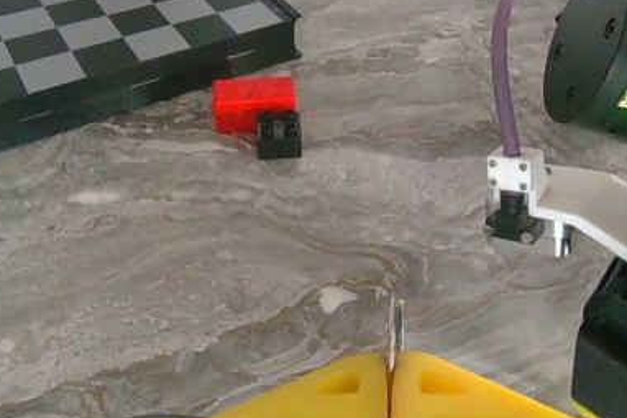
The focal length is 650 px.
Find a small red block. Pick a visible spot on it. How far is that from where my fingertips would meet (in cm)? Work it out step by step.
Where the fingertips would meet: pixel (386, 392), depth ~ 9.3 cm
Small red block: pixel (240, 99), depth ~ 46.9 cm
Ahead = object depth - fingertip depth = 46.9 - 9.3 = 37.6 cm
Right of the fingertips ~ -10.1 cm
Down from the fingertips ~ -7.2 cm
Total distance = sqrt(ahead**2 + right**2 + down**2) = sqrt(37.6**2 + (-10.1)**2 + (-7.2)**2) = 39.6 cm
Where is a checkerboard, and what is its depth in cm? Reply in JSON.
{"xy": [127, 22], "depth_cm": 51.9}
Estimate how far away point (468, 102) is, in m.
0.531
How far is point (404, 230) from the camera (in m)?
0.420
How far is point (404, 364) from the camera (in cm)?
8.5
